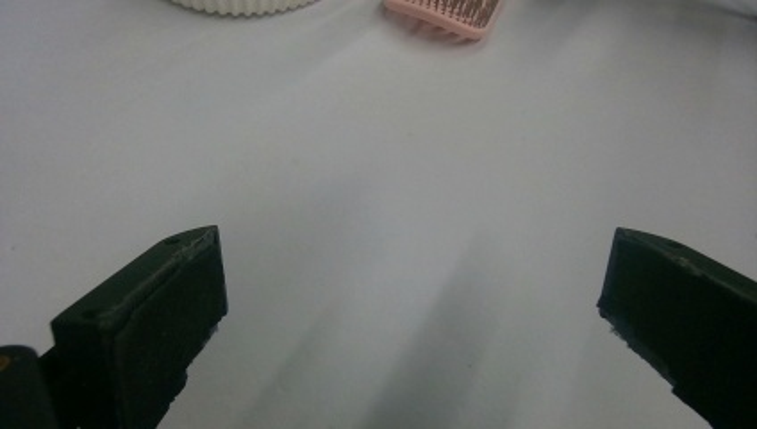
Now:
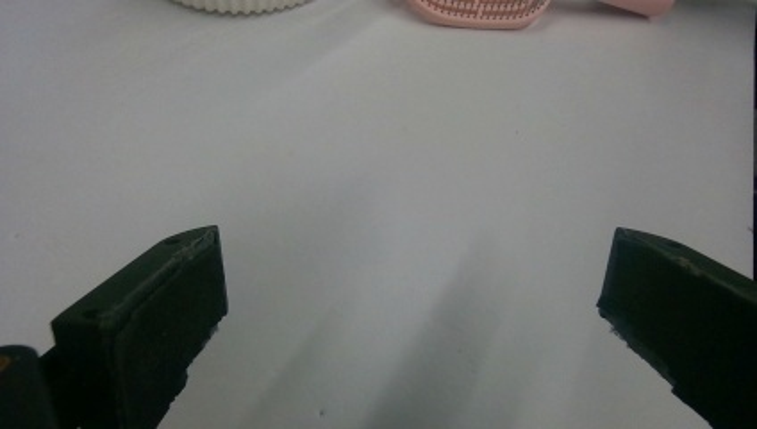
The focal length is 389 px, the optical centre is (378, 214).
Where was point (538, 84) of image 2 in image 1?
[542, 89]
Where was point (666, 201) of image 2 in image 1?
[671, 207]
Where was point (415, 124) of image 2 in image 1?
[419, 129]
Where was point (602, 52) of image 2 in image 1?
[605, 56]
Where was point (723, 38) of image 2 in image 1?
[724, 42]
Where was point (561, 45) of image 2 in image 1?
[564, 49]
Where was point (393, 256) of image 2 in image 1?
[400, 265]
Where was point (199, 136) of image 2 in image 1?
[201, 142]
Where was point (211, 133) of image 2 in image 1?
[213, 138]
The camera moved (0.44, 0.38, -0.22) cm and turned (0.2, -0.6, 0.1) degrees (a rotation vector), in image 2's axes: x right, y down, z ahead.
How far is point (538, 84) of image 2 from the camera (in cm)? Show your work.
Match in image 1: (542, 89)
Lens distortion: small
Without the rotation = (542, 89) rotated by (-0.2, 0.6, -0.1) degrees = (546, 90)
Shift in x = 546 - 538 = 8 px, too small to triangulate
Depth by eye ~ 24.1 cm
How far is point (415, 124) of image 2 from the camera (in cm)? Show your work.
Match in image 1: (419, 129)
Lens distortion: small
Without the rotation = (419, 129) rotated by (-0.2, 0.6, -0.1) degrees = (423, 130)
Shift in x = 423 - 415 = 8 px, too small to triangulate
Depth by eye ~ 20.5 cm
